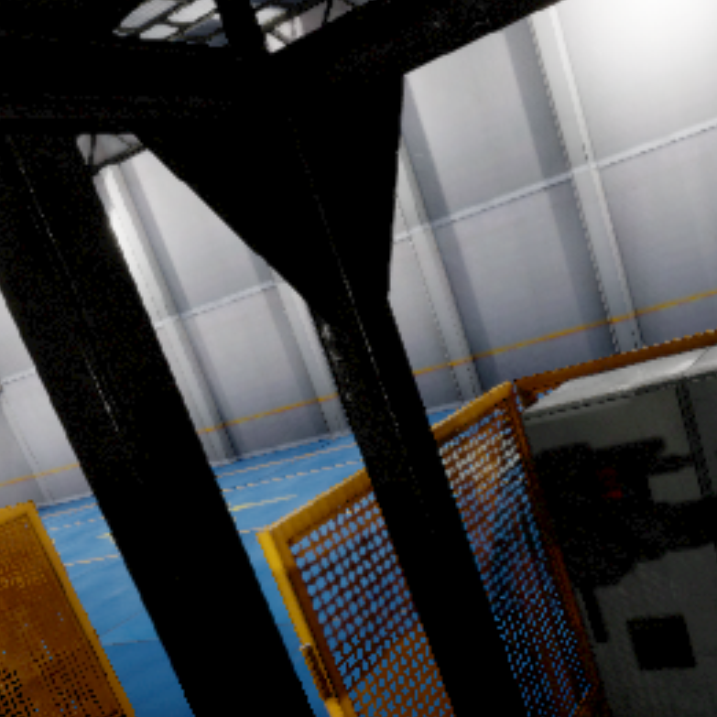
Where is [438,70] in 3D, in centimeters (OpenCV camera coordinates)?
(185, -572, 1966)

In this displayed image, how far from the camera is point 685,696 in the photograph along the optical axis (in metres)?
3.46

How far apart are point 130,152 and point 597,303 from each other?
12635mm

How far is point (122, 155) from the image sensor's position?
24772 millimetres

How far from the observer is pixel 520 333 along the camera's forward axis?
19.8 metres

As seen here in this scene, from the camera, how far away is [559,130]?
1829cm

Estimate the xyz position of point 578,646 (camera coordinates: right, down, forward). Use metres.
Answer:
(1.18, 1.54, 4.39)

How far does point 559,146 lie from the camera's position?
18547 mm

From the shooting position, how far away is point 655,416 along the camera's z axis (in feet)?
10.9

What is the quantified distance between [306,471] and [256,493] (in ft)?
4.10

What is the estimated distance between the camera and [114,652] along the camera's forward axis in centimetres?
1039

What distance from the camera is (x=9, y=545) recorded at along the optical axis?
6.94m

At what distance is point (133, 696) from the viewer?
8.60 m

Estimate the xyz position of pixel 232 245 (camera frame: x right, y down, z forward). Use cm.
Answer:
(-289, -251, 2360)
